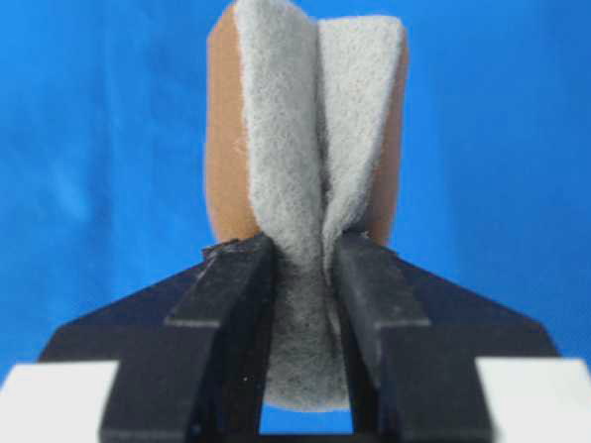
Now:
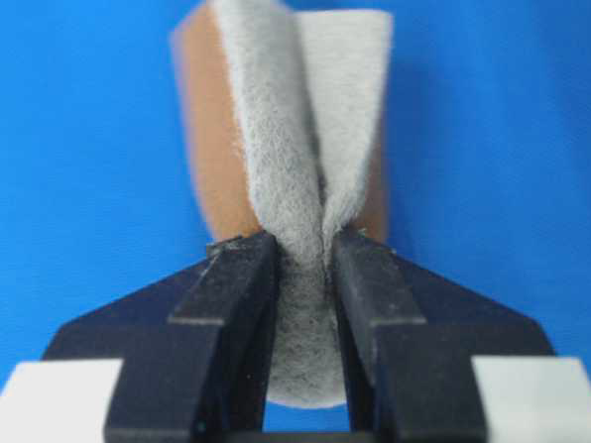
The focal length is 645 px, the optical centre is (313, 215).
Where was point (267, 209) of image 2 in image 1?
moved
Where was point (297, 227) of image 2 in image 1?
moved
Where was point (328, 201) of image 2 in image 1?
moved
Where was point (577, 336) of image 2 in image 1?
out of view
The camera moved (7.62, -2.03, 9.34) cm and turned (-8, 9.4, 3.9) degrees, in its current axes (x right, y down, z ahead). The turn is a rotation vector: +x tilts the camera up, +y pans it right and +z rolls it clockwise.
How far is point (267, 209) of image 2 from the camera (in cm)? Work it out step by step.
In image 1: it moved, so can't triangulate
Depth ~ 14.2 cm
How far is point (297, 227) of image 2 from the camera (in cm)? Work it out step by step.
In image 1: it moved, so can't triangulate
Depth ~ 14.2 cm
